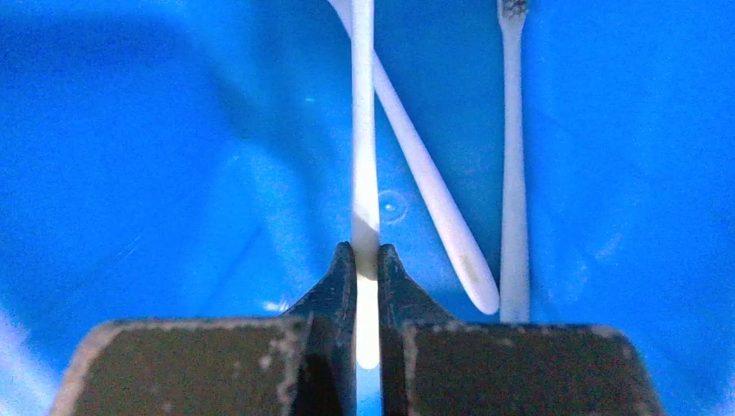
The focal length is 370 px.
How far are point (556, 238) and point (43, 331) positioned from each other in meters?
0.16

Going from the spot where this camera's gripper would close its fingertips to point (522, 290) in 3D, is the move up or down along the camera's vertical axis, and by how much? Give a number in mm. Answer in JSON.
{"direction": "down", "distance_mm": 22}

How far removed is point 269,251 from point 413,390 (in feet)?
0.52

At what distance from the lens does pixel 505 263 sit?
0.574 feet

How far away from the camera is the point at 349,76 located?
0.492 ft

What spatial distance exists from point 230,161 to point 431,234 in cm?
9.6

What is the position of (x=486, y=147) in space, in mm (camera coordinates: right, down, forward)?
(49, -26, 157)

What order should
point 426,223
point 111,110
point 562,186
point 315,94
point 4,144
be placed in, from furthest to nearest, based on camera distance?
point 426,223, point 315,94, point 562,186, point 111,110, point 4,144

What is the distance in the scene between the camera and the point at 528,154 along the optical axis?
151 millimetres

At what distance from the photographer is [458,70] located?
0.472 feet

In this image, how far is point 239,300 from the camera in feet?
0.49

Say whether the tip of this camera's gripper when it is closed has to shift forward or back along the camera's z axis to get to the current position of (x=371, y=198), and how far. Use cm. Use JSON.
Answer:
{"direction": "back", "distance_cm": 2.2}

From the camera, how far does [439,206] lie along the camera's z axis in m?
0.16

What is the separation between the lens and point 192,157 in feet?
0.44

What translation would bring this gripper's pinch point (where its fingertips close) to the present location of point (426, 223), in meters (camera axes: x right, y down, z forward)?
(0.027, -0.011, 0.026)

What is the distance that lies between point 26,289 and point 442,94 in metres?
0.14

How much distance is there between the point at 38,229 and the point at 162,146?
0.156 feet

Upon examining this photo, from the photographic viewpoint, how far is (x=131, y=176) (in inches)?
4.06

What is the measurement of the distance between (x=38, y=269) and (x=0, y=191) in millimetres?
17

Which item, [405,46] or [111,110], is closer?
[111,110]

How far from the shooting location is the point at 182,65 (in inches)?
5.31

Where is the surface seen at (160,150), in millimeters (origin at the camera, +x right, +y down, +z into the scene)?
(-66, -19, 117)

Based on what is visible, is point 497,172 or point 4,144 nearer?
point 4,144

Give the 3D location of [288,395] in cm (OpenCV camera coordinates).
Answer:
(-0.7, 1.5, 3.0)

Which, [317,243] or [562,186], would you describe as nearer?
[562,186]

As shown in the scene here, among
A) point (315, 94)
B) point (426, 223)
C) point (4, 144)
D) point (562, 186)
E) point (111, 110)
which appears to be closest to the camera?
point (4, 144)

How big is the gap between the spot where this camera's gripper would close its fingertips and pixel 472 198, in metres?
0.05
